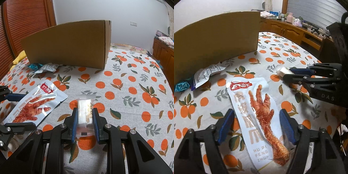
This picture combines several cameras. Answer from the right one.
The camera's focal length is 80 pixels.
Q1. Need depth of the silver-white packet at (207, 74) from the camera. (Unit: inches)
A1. I'd say 5.4 in.

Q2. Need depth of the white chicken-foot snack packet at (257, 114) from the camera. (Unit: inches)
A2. I'd say 4.6 in.

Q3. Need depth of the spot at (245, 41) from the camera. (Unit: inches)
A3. I'd say 7.4 in.

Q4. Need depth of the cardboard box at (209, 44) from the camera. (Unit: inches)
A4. I'd say 5.2 in.

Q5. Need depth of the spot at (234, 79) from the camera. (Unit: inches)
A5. I'd say 6.0 in.

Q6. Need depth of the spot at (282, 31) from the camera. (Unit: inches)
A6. I'd say 46.7 in.

